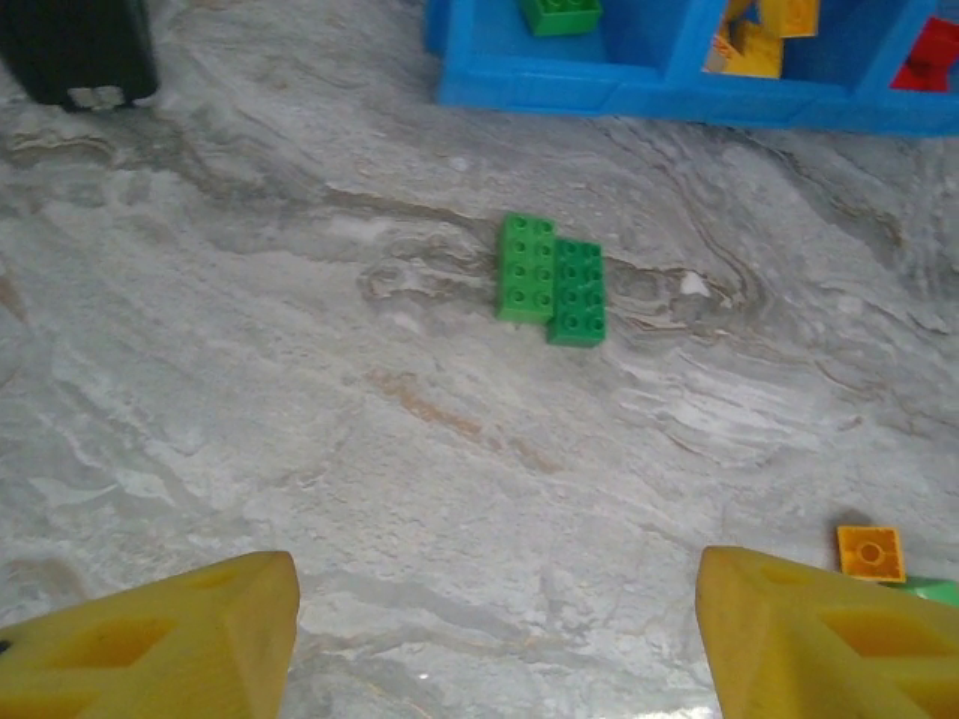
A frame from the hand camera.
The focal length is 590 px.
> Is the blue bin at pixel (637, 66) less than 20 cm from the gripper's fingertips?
Nope.
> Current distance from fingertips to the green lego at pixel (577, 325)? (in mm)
269 mm.
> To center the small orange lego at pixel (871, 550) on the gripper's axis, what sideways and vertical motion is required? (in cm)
24.1 cm to the right, 19.7 cm down.
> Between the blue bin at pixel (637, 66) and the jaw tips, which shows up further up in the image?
The blue bin at pixel (637, 66).
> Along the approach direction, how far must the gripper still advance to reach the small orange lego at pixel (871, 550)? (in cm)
21.6 cm.
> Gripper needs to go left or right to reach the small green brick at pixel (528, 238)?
Right.
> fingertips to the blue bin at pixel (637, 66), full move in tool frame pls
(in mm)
97 mm to the right, 81 mm up, 378 mm forward.
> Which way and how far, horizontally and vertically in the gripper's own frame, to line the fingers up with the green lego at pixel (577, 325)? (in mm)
50 mm to the right, 61 mm down.
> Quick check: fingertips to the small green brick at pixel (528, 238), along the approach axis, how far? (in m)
0.289 m.
